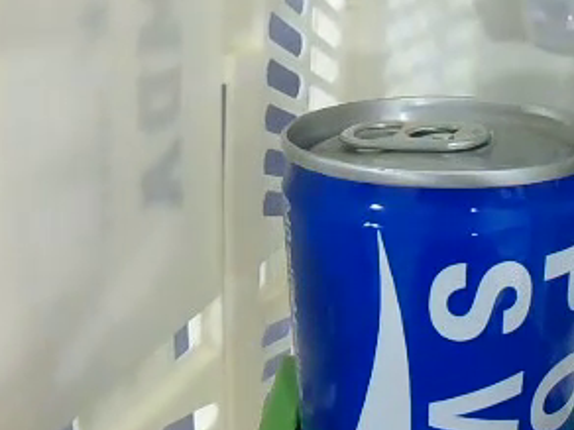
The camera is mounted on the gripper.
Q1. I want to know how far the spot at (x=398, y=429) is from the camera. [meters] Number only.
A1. 0.102

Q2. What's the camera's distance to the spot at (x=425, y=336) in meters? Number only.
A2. 0.095

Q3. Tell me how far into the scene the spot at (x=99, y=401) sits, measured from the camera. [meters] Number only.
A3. 0.125

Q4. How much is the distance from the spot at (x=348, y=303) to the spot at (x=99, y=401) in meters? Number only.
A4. 0.055

